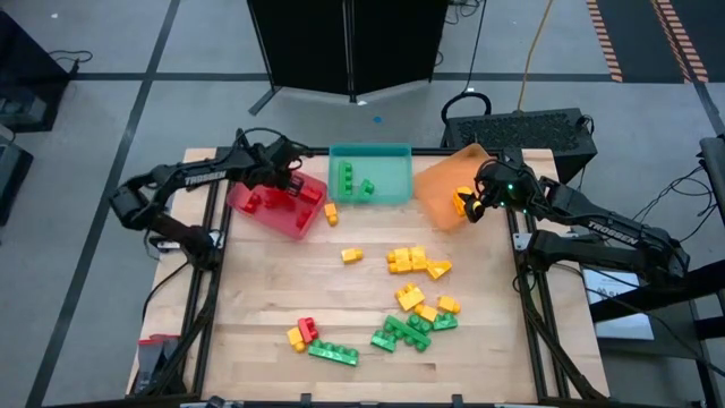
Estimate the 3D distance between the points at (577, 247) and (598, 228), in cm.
14.3
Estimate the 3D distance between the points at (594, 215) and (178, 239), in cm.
90.2
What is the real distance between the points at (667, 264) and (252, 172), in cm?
86.5
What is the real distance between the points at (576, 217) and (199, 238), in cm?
85.0
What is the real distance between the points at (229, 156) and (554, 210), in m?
0.700
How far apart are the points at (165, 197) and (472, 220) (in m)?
0.669
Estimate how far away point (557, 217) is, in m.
0.736
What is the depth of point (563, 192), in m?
0.741
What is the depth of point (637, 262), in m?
0.756
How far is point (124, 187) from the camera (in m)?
0.686
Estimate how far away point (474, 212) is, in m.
0.854
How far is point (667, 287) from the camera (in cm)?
72.3
